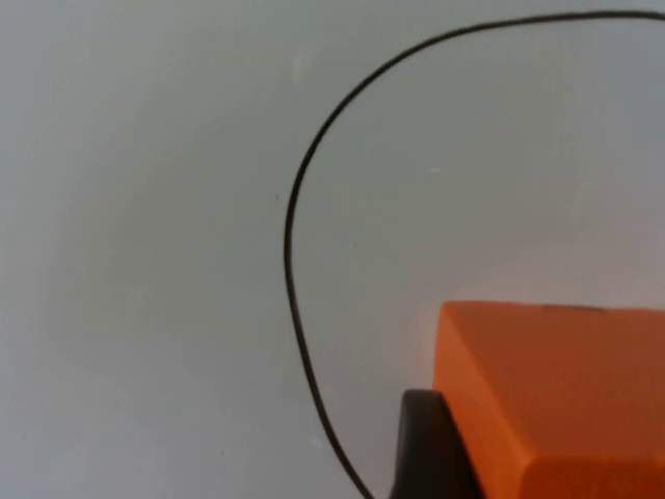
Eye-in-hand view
**i need the depth for the surface at <202, 41>**
4.0 inches

**What's the 3D distance the surface at <259, 140> to the surface at <196, 300>?**
1.2 inches

**Can you tell how far the surface at <607, 224> is from the camera?**
4.2 inches

**depth from camera for the surface at <196, 300>**
4.5 inches

**Estimate how far from the lens the surface at <523, 263> is.**
4.3 inches

**Camera-wise, the surface at <138, 483> or the surface at <64, 86>, which is closer?**
the surface at <64, 86>

